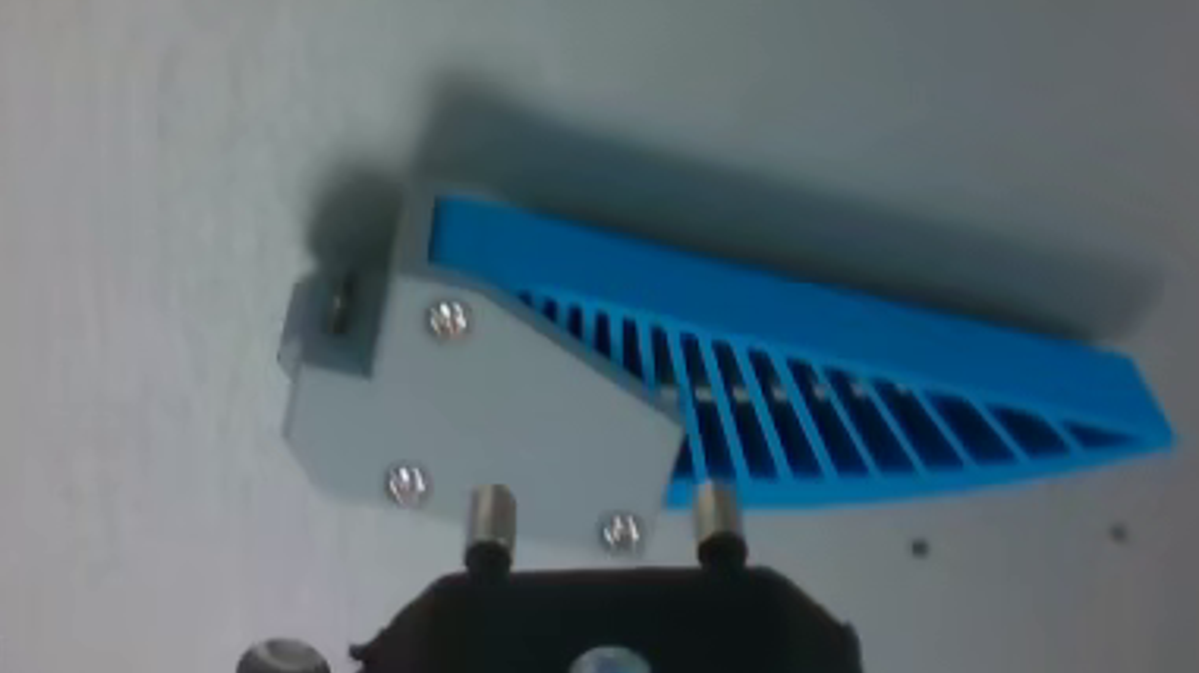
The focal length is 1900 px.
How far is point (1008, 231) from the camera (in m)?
0.328
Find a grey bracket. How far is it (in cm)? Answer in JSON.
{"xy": [423, 404], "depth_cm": 29.6}
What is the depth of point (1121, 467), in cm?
34.9
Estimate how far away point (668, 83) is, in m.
0.315
